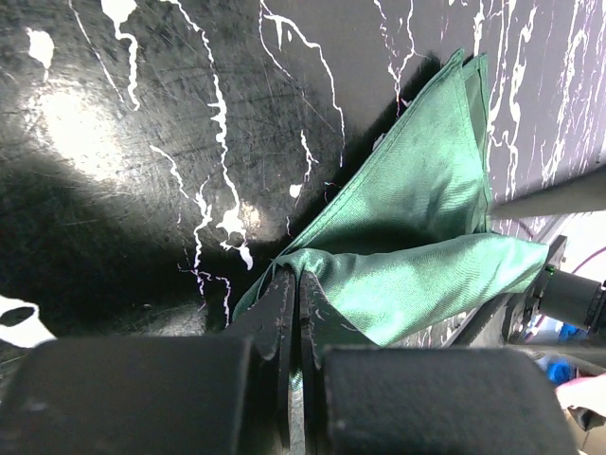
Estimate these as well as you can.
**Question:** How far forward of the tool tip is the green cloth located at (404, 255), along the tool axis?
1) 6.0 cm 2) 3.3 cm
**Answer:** 2

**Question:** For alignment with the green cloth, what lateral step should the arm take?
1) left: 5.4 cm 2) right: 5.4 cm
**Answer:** 2

